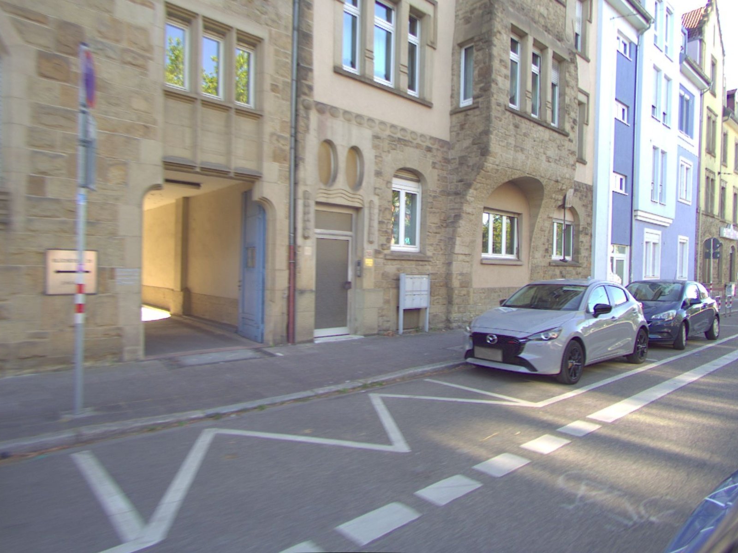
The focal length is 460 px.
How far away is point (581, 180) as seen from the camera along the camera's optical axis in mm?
16458

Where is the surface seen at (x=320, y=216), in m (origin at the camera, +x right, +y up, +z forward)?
(-1.01, 1.19, 9.36)

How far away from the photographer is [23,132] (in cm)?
582

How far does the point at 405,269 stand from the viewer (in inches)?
421

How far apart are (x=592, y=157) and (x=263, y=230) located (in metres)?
13.7

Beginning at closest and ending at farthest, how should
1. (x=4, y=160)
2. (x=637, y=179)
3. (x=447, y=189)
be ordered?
1. (x=4, y=160)
2. (x=447, y=189)
3. (x=637, y=179)

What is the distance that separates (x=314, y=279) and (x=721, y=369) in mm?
7160

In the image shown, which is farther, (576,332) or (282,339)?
(282,339)

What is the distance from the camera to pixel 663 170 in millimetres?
20882

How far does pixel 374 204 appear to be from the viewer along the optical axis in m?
9.94

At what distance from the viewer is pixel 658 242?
21.8 metres

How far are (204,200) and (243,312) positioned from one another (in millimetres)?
3677

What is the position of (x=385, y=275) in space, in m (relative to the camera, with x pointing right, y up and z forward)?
(0.36, 0.02, 10.23)

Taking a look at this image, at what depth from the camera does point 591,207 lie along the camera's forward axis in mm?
17010

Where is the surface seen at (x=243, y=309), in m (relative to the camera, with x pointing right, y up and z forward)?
(-2.58, -0.65, 9.32)

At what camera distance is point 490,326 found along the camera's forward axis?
6921 mm

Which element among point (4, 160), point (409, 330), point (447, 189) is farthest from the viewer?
point (447, 189)

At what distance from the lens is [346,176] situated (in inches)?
407

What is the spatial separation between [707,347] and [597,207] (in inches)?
333

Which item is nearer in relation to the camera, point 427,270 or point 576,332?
point 576,332

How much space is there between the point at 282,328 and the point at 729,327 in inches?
528

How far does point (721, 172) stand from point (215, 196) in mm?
30769

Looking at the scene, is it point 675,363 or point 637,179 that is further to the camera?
point 637,179
